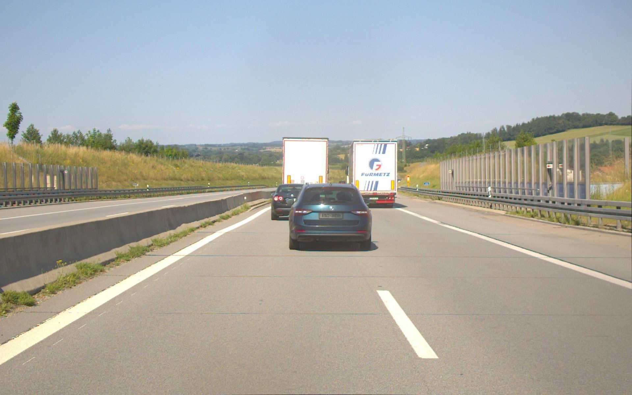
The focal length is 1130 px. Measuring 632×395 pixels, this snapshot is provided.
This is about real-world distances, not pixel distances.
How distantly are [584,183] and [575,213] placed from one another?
4.65 meters

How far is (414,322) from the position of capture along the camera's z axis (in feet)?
39.9

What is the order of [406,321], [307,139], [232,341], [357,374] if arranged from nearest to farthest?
[357,374] → [232,341] → [406,321] → [307,139]

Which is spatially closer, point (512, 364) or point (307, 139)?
point (512, 364)

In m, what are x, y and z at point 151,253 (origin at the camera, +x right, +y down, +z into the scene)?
(-3.21, 1.18, 22.28)

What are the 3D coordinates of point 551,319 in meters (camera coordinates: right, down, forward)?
(2.62, 1.39, 12.46)

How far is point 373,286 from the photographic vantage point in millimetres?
16141

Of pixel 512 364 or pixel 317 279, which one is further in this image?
pixel 317 279

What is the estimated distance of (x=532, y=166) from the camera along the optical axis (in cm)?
5898

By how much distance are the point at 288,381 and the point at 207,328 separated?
314 centimetres

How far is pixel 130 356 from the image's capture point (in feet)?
31.9

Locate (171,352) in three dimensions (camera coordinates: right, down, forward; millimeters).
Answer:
(-1253, 1388, 9928)

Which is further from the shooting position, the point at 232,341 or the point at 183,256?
the point at 183,256

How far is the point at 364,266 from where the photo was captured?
19.9 m

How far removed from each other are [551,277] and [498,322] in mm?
6133

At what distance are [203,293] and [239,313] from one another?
236 centimetres

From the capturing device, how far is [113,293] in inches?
587

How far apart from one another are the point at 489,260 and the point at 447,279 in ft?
14.4

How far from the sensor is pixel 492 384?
27.7 ft

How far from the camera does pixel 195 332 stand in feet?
36.9

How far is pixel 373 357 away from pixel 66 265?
25.9ft

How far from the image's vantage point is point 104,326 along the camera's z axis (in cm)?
1168

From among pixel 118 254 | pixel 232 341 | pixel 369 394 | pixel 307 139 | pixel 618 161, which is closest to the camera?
pixel 369 394
